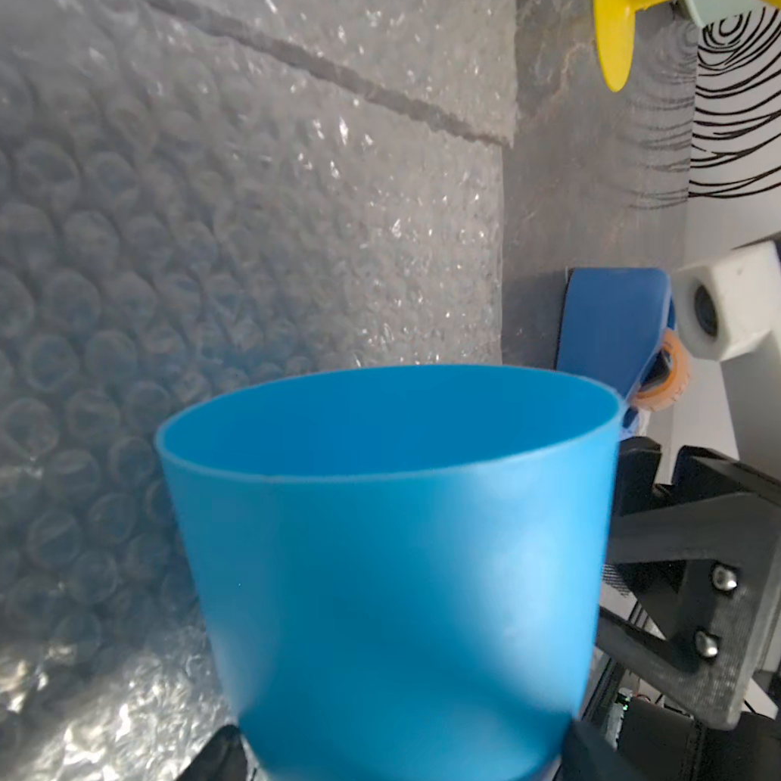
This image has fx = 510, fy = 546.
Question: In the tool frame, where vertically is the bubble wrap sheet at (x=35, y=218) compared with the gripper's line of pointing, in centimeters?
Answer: up 8.2 cm

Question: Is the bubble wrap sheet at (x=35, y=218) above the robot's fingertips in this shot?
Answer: yes

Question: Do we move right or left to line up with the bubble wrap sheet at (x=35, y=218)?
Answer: left

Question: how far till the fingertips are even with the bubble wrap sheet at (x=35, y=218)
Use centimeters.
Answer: roughly 2.8 cm

